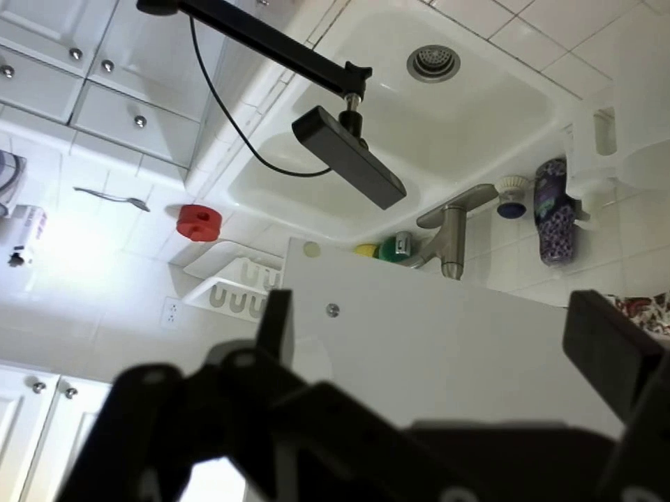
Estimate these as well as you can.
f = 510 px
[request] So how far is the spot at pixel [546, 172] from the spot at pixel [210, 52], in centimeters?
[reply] Best guess: 86.3 centimeters.
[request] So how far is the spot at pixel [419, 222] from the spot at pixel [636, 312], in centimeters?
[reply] Best guess: 64.6 centimeters.
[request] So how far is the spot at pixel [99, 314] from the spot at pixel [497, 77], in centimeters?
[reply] Best guess: 146.7 centimeters.
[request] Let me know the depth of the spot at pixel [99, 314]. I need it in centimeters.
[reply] Looks like 177.2 centimeters.
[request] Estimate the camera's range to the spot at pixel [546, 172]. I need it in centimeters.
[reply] Looks like 104.5 centimeters.
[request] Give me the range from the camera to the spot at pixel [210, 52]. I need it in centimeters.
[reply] I'd estimate 130.3 centimeters.
